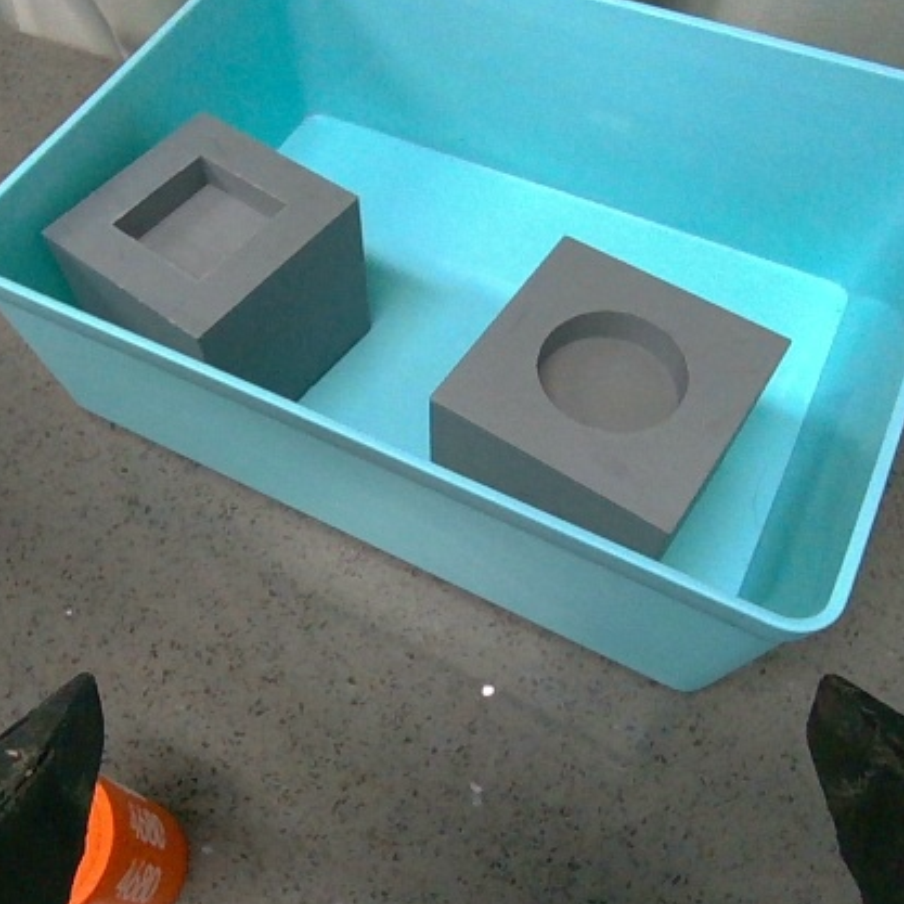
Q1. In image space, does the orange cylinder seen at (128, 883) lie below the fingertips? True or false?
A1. true

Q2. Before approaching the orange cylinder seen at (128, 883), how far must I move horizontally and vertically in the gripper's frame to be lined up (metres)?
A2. 0.077 metres left, 0.150 metres down

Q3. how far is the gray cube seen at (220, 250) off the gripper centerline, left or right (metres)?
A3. 0.068 metres left

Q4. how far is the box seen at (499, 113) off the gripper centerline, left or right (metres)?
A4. 0.056 metres right

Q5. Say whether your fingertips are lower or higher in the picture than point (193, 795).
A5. higher

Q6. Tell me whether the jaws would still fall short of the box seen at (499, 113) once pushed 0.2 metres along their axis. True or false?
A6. true

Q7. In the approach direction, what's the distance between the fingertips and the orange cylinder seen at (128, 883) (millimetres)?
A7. ~84 millimetres

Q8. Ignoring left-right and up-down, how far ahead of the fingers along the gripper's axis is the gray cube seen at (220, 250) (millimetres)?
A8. ~276 millimetres

